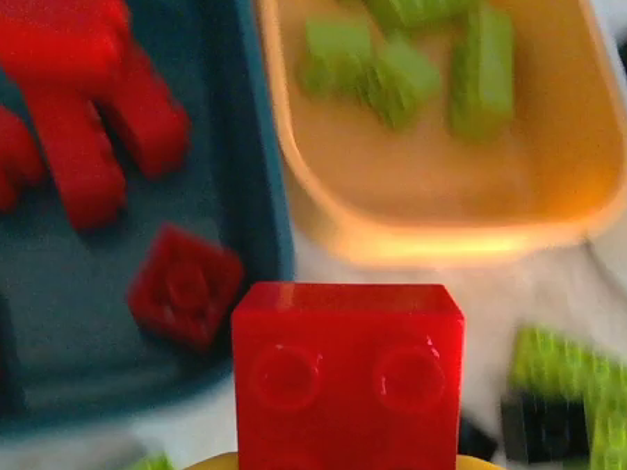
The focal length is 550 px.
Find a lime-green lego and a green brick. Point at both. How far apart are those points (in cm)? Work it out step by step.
Lime-green lego: at (552, 366), depth ≈ 26.5 cm
Green brick: at (481, 92), depth ≈ 27.4 cm
Offset across the image ≈ 14.0 cm
Depth offset = 27.4 - 26.5 = 0.9 cm
Total distance = √(offset across the image² + depth offset²) = √(14.0² + 0.9²) = 14.0 cm
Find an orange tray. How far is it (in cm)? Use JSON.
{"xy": [383, 196], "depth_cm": 27.9}
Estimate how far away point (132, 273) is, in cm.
23.7
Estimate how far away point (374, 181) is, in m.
0.281
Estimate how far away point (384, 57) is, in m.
0.265
